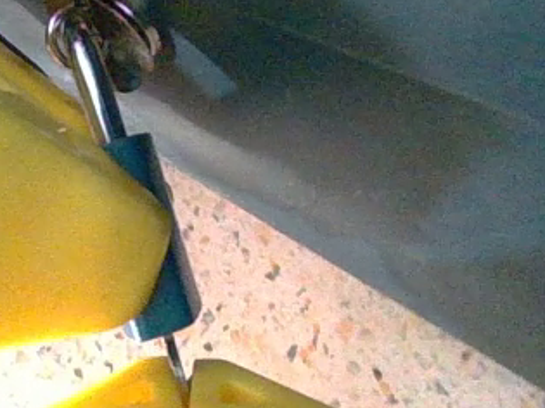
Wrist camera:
Depth estimate for the padlock at pixel [177, 301], please. Use mm. Tell me briefly.

About 84 millimetres from the camera.

Say whether point [502, 320] is located less than 200 millimetres from the camera that shot this. Return a boolean.

True

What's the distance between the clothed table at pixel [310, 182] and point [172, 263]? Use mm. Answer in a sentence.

I can't tell, because I don't see any clothed table.

